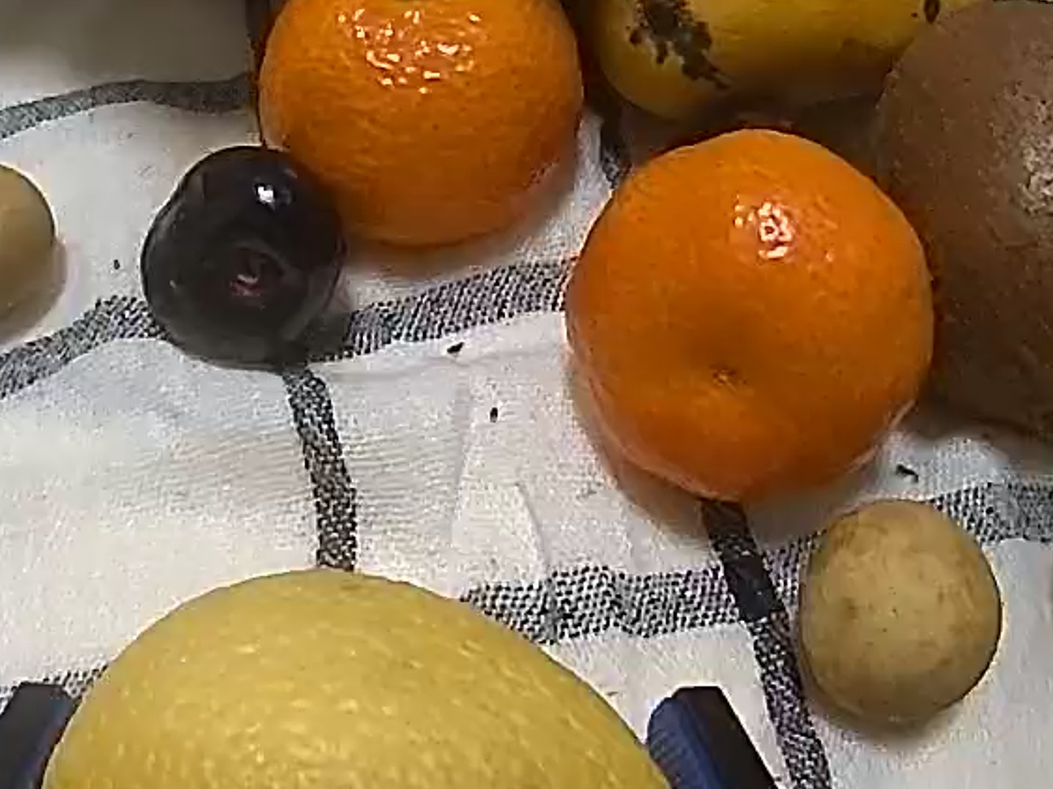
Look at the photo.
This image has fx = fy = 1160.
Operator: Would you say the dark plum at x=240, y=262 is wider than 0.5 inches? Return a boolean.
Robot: true
